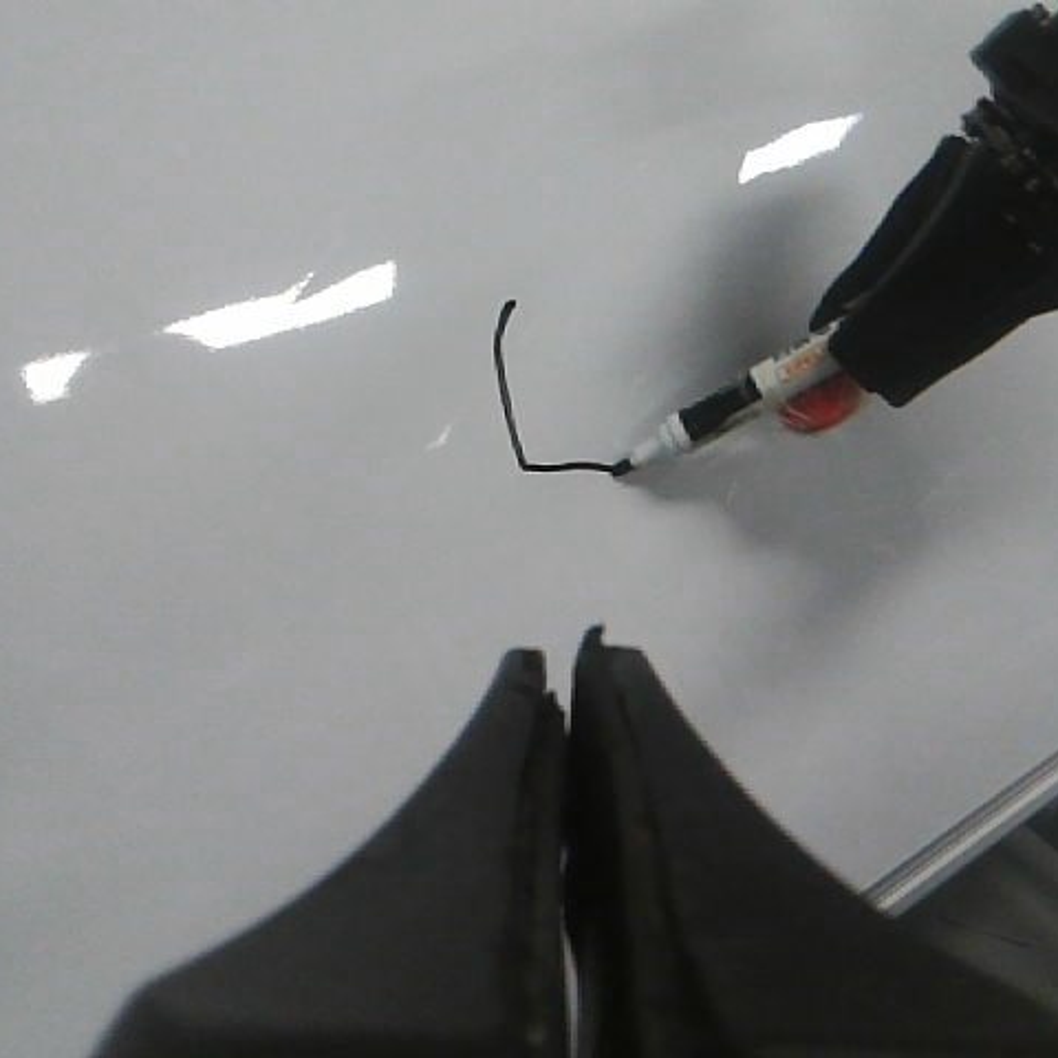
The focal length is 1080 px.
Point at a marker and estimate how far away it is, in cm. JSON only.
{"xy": [781, 375], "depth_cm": 34.4}
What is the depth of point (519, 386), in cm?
35.2
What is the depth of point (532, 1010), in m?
0.059
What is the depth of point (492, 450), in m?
0.348
